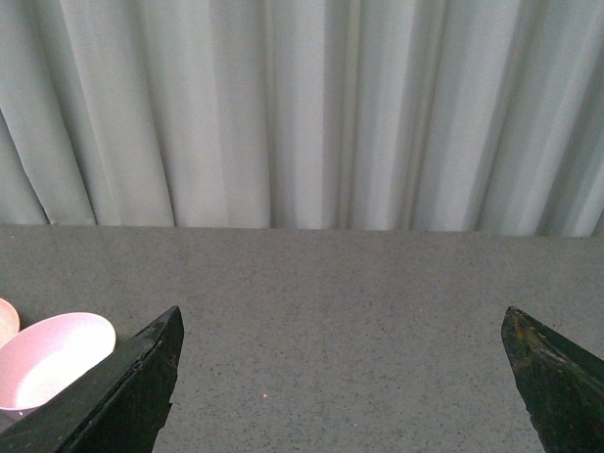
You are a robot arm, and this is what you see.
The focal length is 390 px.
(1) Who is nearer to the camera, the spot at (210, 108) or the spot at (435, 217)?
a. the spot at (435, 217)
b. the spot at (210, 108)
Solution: b.
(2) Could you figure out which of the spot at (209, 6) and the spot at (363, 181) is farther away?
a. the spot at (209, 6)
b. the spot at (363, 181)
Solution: b.
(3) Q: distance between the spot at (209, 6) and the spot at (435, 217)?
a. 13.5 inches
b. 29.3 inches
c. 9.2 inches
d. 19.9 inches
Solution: d.
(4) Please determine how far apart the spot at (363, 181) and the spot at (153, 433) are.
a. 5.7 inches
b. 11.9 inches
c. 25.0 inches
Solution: c.
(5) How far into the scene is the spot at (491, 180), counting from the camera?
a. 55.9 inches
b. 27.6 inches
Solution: b.
